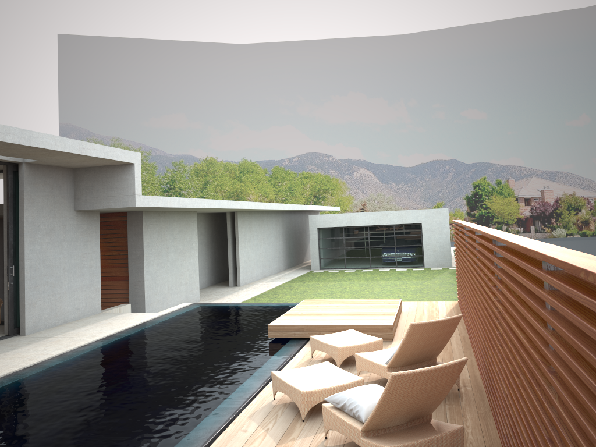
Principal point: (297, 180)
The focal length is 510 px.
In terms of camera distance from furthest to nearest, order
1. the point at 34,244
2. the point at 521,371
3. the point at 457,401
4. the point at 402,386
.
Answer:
1. the point at 34,244
2. the point at 457,401
3. the point at 402,386
4. the point at 521,371

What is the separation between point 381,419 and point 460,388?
2.11 m

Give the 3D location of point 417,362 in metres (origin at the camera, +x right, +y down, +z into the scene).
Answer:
(1.32, 2.02, 5.71)

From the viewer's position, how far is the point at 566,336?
72.0 inches

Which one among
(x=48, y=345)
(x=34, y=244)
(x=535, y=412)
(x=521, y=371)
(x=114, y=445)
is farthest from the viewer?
(x=34, y=244)

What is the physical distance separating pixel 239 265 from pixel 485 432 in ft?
54.2

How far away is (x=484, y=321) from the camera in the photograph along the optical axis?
206 inches

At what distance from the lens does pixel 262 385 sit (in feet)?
19.8

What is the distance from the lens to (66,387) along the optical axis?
6343mm

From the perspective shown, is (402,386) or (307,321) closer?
(402,386)

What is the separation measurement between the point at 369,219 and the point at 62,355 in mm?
18675

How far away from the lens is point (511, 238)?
332 centimetres

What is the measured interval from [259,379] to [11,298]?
5910mm

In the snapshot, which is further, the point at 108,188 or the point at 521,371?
the point at 108,188

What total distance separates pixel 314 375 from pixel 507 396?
2.31 m

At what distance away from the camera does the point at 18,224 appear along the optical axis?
9.94m

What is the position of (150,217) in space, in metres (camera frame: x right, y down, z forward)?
(-4.07, 1.02, 14.19)

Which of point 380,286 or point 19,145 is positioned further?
point 380,286

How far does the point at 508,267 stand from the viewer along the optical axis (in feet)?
10.5

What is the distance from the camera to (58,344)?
873cm

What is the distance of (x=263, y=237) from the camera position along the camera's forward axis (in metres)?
23.6

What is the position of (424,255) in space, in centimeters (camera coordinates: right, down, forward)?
(600, 359, 2449)

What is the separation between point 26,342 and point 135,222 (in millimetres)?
5142
